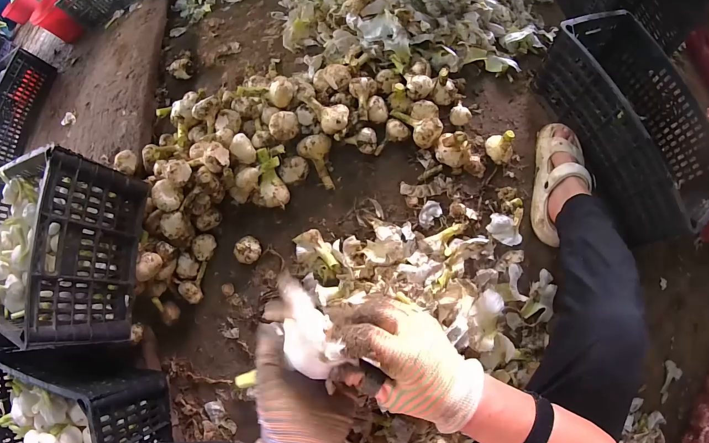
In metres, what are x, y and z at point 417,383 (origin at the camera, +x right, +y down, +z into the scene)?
(0.046, 0.111, 0.216)

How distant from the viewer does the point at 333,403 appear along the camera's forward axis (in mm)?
256

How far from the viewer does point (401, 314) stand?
0.787 ft

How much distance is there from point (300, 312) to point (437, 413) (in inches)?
5.27

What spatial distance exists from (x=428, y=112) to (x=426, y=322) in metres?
0.479

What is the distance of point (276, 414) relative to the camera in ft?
0.748

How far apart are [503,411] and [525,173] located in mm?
529

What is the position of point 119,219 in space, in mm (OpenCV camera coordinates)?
(-409, -20, 497)

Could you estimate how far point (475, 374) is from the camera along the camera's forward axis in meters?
0.248

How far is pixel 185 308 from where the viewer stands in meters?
0.641

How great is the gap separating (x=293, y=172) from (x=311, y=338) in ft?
1.496

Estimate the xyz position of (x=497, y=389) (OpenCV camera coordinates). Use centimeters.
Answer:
(12.5, 13.6, 24.4)

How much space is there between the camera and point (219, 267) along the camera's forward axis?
653mm

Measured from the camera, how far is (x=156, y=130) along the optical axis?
729 millimetres

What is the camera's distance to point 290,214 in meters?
0.666

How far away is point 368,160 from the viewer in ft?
2.187

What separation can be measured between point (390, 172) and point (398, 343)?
47.2 centimetres
